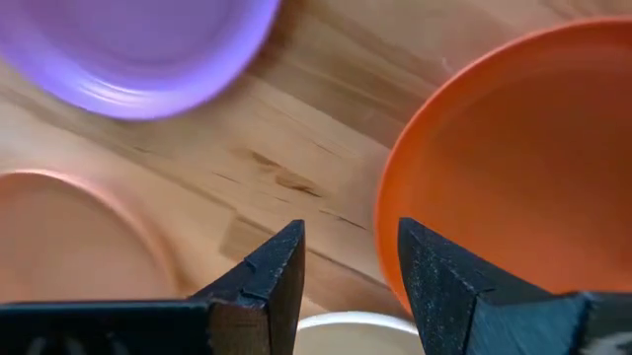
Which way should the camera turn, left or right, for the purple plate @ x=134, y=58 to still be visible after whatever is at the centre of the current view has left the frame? Left.
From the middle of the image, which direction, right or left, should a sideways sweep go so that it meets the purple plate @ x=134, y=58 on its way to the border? Left.
